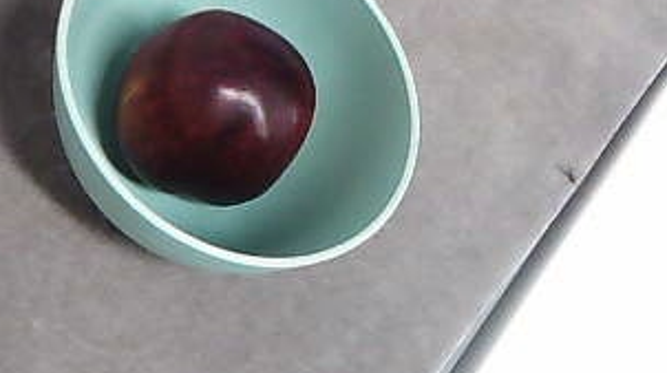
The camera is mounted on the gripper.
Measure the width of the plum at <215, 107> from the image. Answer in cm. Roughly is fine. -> 6
